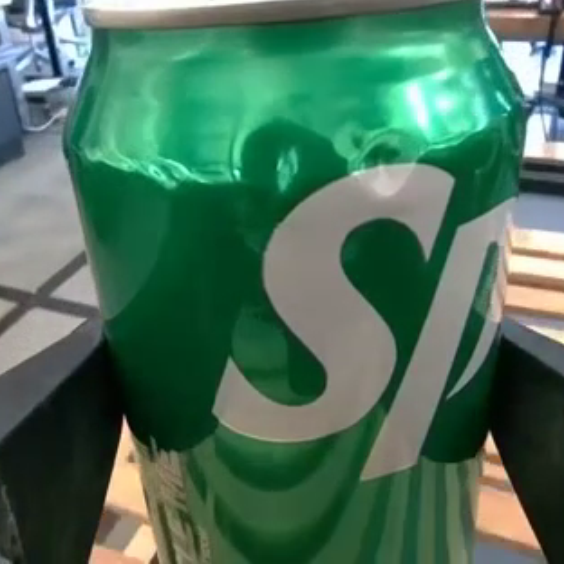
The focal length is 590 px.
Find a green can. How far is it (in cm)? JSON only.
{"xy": [299, 127], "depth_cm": 6.5}
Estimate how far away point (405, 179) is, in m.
0.07
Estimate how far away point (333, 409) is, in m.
0.08
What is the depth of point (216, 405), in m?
0.08
